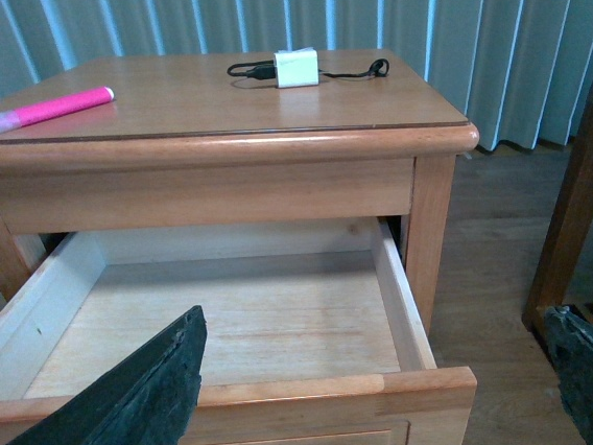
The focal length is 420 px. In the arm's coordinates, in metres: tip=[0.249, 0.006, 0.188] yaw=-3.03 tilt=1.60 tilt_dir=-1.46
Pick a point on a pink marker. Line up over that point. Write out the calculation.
Pink marker: pixel (24, 116)
Going straight down, the gripper lands: below the picture
Gap right in the picture ≈ -0.288 m
Gap up in the picture ≈ 0.290 m
Picture right, in the arm's axes = (cos(yaw), sin(yaw)) = (cos(-3.03), sin(-3.03)) = (-0.994, -0.111)
Picture up, in the arm's axes = (-sin(yaw), cos(yaw)) = (0.111, -0.994)
Move = gap right × picture right + gap up × picture up = -0.288 × (-0.994, -0.111) + 0.290 × (0.111, -0.994) = (0.318, -0.256) m
Goal = tip + move = (0.249, 0.006) + (0.318, -0.256) = (0.567, -0.250) m
Distance to move = √(0.318² + (-0.256)²) = 0.408 m
Lined up to begin with (within 0.02 m)? 0.408 ≥ 0.02, so no
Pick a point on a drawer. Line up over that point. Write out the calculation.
Drawer: pixel (347, 406)
Going straight down, the gripper lands: below the picture
Gap right in the picture ≈ -0.005 m
Gap up in the picture ≈ 0.086 m
Picture right, in the arm's axes = (cos(yaw), sin(yaw)) = (cos(-3.03), sin(-3.03)) = (-0.994, -0.111)
Picture up, in the arm's axes = (-sin(yaw), cos(yaw)) = (0.111, -0.994)
Move = gap right × picture right + gap up × picture up = -0.005 × (-0.994, -0.111) + 0.086 × (0.111, -0.994) = (0.015, -0.085) m
Goal = tip + move = (0.249, 0.006) + (0.015, -0.085) = (0.264, -0.079) m
Distance to move = √(0.015² + (-0.085)²) = 0.086 m
Lined up to begin with (within 0.02 m)? 0.086 ≥ 0.02, so no
